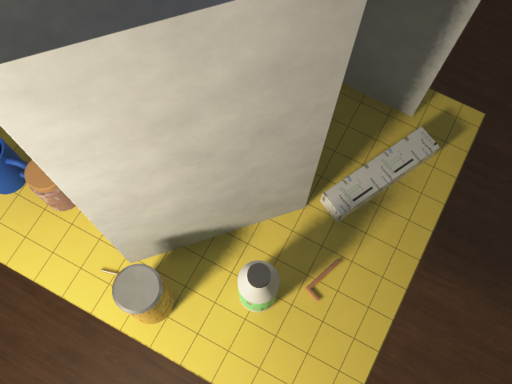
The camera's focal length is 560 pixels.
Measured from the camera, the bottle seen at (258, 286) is 707mm away.
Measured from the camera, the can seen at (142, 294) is 726mm away.
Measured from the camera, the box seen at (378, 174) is 875mm away.
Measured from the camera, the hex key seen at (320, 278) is 851mm away.
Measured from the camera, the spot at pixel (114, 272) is 853mm away.
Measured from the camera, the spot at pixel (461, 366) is 1542mm away.
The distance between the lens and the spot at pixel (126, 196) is 613mm.
